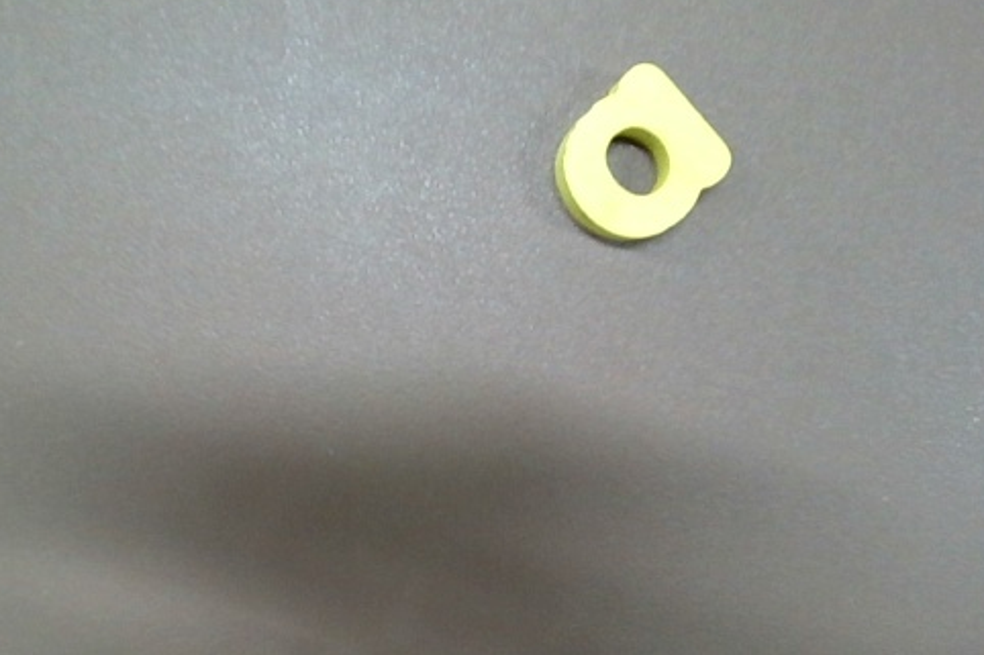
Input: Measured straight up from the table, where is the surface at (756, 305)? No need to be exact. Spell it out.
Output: zero centimetres
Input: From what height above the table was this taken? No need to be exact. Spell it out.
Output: fifteen centimetres
